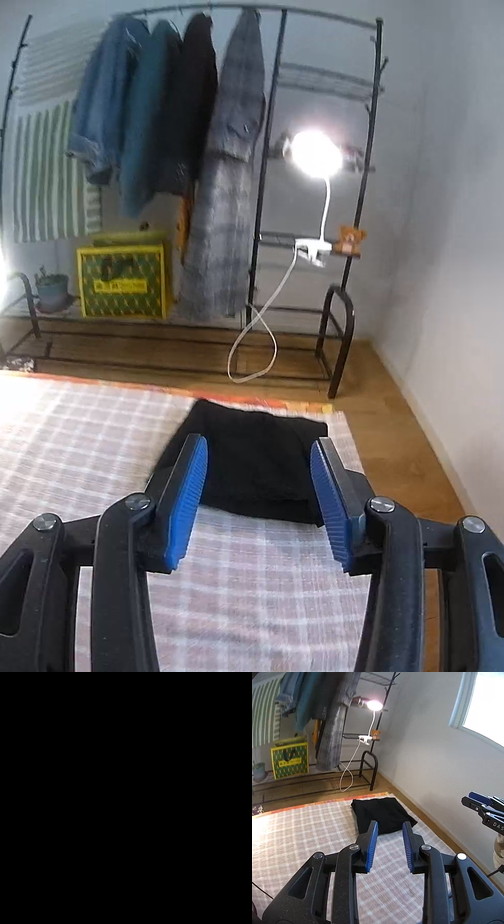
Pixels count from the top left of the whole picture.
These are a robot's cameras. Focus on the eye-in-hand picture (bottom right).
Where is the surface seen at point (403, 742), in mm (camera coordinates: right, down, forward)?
(307, -688, 1351)

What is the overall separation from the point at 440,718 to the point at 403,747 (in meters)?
0.591

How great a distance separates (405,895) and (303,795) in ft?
3.998

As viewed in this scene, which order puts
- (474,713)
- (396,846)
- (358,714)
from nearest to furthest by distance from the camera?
(396,846), (474,713), (358,714)

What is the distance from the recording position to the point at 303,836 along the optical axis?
0.401 metres

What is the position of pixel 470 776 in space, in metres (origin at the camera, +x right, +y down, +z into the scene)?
(0.795, -0.192, 0.806)

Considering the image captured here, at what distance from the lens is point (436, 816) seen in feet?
3.818

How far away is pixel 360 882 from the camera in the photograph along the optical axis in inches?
12.57

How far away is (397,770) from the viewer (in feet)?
5.041

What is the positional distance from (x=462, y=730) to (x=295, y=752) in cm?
145.5

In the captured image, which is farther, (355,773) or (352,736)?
(355,773)

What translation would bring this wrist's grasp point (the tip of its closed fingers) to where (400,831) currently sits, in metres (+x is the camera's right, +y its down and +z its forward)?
(0.089, 0.122, 0.407)

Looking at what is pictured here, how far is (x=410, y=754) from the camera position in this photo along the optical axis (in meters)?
1.307

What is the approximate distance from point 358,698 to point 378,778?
1.150 meters

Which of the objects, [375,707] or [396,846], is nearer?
[396,846]

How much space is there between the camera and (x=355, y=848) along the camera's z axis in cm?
7.9

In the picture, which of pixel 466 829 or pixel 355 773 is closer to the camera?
pixel 466 829

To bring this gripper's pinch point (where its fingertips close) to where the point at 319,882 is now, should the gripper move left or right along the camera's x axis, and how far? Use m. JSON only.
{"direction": "left", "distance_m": 0.048}

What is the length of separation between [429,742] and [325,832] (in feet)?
3.944

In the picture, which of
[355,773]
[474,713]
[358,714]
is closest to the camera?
[474,713]

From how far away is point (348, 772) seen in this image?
5.179 ft

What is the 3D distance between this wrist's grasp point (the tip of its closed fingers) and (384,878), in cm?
32.3

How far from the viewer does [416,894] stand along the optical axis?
29.9 centimetres

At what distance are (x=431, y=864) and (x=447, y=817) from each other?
1.202 metres

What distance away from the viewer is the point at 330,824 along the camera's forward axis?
0.484 meters

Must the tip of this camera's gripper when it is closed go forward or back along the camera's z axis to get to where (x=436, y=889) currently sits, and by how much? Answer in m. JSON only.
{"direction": "back", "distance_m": 0.088}

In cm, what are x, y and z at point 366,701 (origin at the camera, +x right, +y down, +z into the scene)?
(-11.9, -77.9, 73.9)
